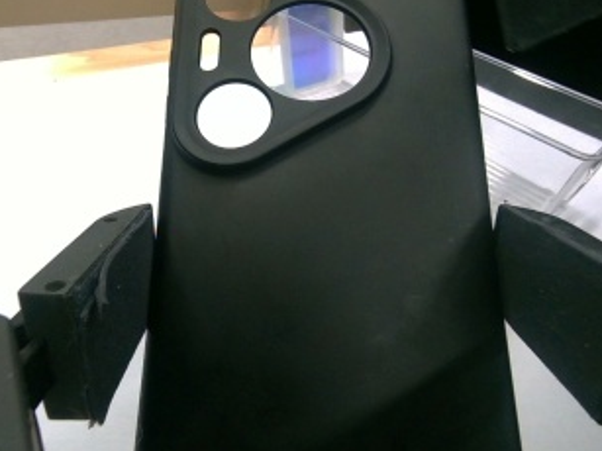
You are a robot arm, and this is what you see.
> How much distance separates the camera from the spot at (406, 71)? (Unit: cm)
10.3 centimetres
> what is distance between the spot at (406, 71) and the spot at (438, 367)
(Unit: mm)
67 millimetres
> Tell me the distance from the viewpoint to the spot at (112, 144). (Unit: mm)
287 millimetres
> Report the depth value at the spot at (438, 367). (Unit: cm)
8.8 centimetres
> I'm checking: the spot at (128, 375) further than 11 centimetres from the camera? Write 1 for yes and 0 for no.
1
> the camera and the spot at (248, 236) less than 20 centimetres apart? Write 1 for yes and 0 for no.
1
